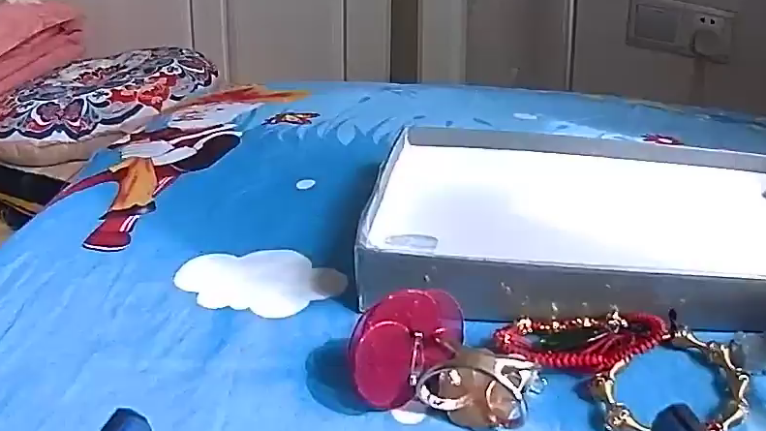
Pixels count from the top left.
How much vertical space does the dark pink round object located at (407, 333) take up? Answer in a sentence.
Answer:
In this pose, the height of the dark pink round object located at (407, 333) is 3.7 cm.
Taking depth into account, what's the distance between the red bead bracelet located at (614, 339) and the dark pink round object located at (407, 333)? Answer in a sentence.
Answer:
A straight line from the red bead bracelet located at (614, 339) to the dark pink round object located at (407, 333) would be 9.0 cm long.
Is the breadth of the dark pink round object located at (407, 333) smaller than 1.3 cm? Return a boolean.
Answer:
false
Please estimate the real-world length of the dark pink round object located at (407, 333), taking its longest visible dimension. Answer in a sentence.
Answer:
End to end, the dark pink round object located at (407, 333) spans about 4.8 cm.
